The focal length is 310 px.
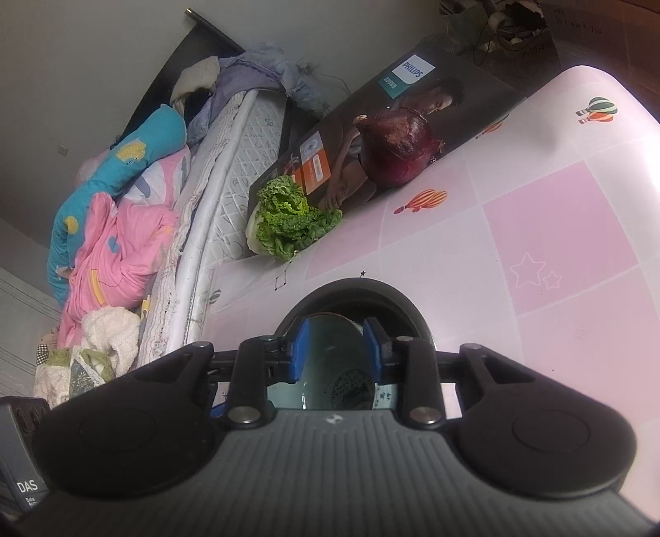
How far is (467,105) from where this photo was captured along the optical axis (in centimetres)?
36.1

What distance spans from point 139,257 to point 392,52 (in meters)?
1.439

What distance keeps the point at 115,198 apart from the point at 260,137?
561mm

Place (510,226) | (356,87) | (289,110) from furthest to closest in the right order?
(356,87) > (289,110) > (510,226)

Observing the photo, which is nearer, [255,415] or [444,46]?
[255,415]

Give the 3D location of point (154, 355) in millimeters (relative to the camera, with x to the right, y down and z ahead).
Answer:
(-332, 191, 479)

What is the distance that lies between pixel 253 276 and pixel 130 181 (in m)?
0.690

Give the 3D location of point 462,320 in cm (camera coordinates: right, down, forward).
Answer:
(9.2, 4.9, 20.5)

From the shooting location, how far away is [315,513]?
0.033 meters

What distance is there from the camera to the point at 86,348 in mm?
507

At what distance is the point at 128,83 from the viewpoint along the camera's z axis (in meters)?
1.285

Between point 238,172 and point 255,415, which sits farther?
point 238,172

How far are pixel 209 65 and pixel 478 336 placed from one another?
1576 millimetres

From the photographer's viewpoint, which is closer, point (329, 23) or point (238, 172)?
point (238, 172)

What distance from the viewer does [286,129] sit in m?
1.245

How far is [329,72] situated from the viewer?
4.609 ft

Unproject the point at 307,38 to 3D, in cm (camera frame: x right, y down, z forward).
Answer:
(-13.3, -105.0, 124.5)

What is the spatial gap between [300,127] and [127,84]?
1108 mm

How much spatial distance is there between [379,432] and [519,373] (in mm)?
43

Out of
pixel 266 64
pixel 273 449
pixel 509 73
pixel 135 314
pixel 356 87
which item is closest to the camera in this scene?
pixel 273 449

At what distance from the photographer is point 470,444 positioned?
4.5 cm

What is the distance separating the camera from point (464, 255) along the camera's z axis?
226 millimetres

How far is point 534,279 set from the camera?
0.179 meters
